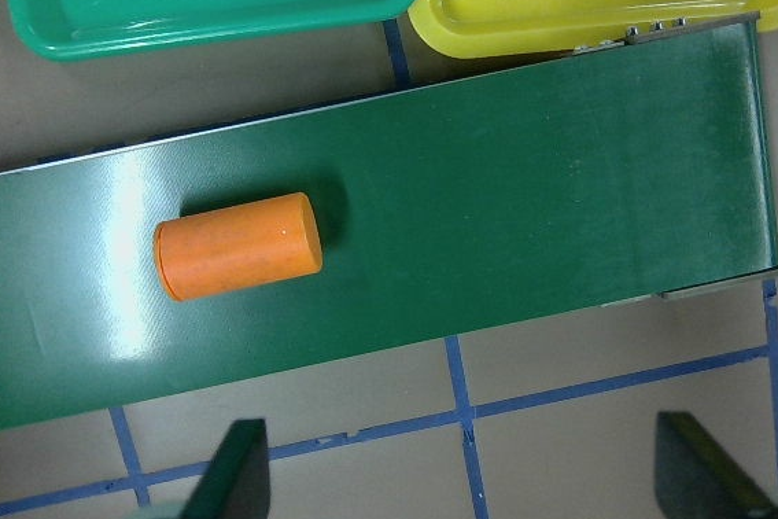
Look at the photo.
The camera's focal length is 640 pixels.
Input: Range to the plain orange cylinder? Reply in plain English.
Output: The distance between the lens and the plain orange cylinder is 337 mm.
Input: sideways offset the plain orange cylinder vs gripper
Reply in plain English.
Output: The lateral move that lines the hand up with the plain orange cylinder is 93 mm to the left.
